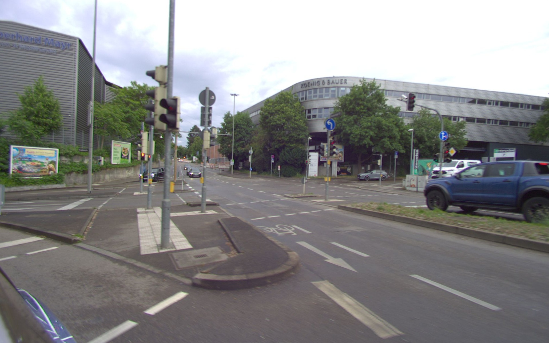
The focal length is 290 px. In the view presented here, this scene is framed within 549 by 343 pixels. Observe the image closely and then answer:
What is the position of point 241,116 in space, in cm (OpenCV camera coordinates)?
(-713, -1314, 7081)

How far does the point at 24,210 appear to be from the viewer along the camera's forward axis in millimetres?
13032

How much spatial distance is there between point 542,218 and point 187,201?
13895mm

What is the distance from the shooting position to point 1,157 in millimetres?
26259

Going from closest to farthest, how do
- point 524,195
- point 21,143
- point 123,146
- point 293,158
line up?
point 524,195, point 21,143, point 123,146, point 293,158

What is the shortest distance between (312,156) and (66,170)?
33.7 meters

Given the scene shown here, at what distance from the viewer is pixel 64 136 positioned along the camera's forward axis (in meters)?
34.3

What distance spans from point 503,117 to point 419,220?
63.4m

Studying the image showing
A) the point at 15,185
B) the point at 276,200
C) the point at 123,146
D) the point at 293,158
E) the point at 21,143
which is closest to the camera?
the point at 276,200

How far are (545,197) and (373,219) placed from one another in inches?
174

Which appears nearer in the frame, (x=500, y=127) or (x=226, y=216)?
(x=226, y=216)

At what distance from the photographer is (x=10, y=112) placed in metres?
32.5

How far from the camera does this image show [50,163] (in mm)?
27871

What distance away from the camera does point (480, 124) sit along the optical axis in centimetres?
5421

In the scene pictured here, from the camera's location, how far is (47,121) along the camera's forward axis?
30.4m

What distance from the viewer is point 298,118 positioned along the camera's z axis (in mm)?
48507

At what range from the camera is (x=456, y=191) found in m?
10.0

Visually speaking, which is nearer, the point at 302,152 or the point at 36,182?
the point at 36,182

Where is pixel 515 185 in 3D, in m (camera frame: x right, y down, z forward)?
(7.17, 0.42, 8.35)

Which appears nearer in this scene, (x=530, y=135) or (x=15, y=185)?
(x=15, y=185)

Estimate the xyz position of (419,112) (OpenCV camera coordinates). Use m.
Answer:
(25.46, -9.69, 48.63)

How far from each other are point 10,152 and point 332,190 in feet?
97.9

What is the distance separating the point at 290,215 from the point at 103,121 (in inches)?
1261
